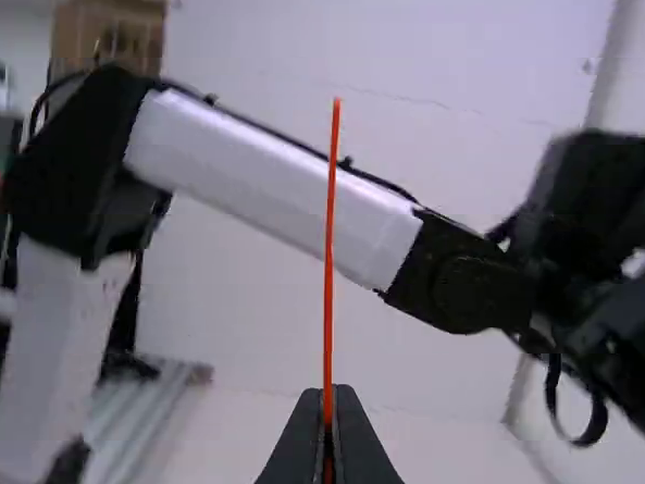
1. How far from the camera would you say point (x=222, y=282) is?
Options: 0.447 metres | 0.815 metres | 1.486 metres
0.815 metres
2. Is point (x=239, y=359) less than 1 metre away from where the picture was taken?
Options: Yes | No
Yes
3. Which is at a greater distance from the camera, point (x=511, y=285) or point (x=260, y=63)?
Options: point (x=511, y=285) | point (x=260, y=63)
point (x=260, y=63)
